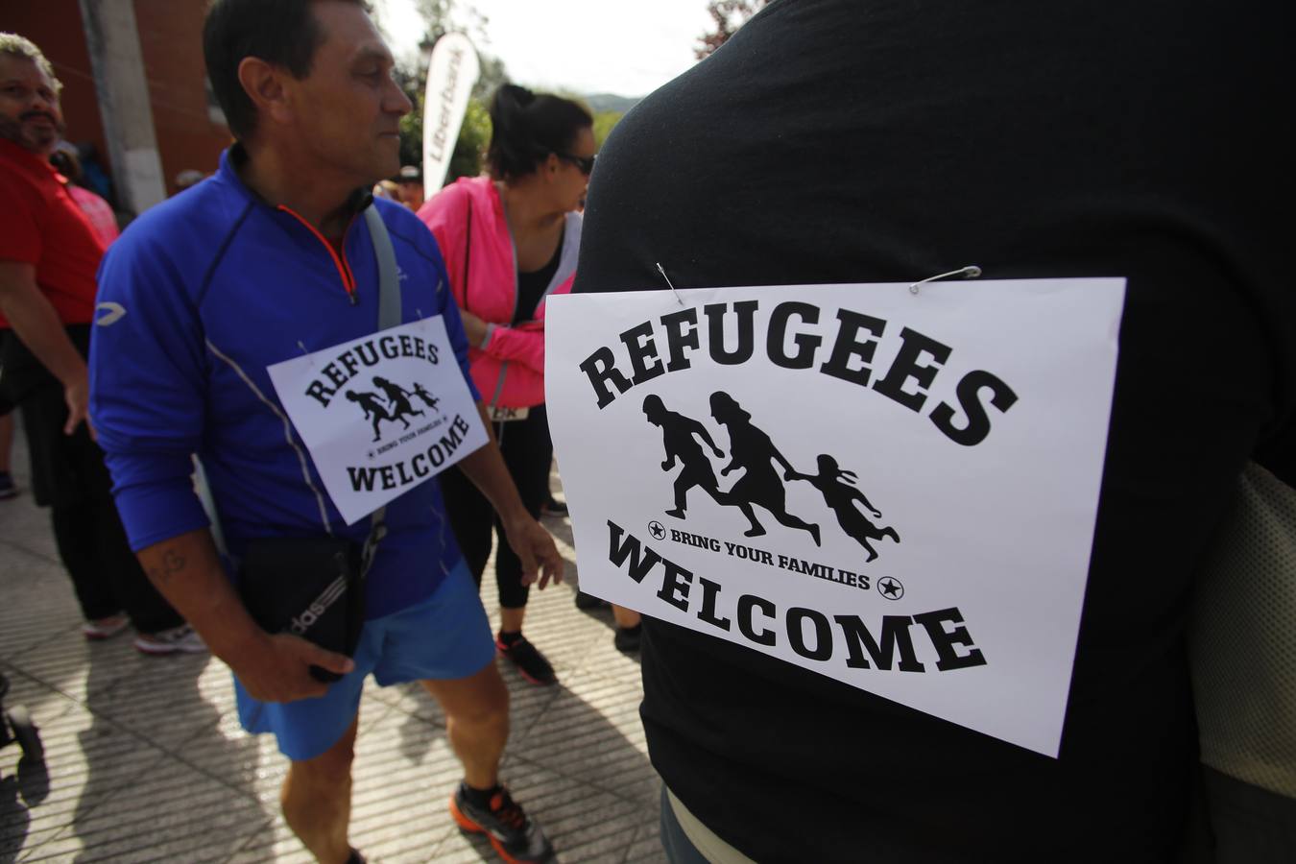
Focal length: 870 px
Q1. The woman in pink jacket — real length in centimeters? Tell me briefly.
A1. About 135cm.

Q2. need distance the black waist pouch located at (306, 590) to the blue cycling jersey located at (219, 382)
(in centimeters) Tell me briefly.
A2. Around 33cm.

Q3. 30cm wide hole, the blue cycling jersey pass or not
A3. No.

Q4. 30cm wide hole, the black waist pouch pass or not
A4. Yes.

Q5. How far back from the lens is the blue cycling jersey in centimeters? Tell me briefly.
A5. It's 127cm away.

